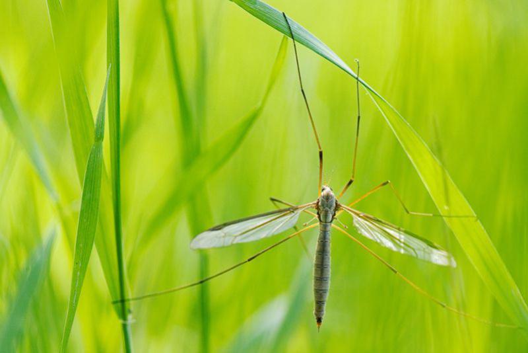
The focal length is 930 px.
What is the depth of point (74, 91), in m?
0.11
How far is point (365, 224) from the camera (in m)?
0.15
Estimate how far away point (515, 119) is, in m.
0.16
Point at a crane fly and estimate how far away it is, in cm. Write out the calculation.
Location: (325, 224)
Endpoints: (117, 300), (473, 217)
Apparent size = √((473 − 117)² + (300 − 217)²) = 366 px
Real size ≈ 5.6 cm
Depth = focal length × real size ÷ apparent size = 930 × 5.6 ÷ 366 = 14.2 cm
